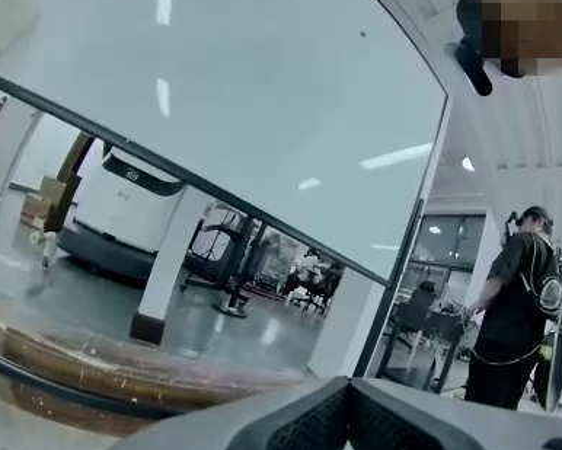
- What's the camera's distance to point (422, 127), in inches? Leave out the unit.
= 25.5
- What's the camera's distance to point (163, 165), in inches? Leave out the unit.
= 14.6
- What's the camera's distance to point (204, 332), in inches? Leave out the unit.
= 43.3
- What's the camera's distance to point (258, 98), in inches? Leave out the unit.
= 17.0
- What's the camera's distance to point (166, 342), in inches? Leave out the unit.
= 32.8
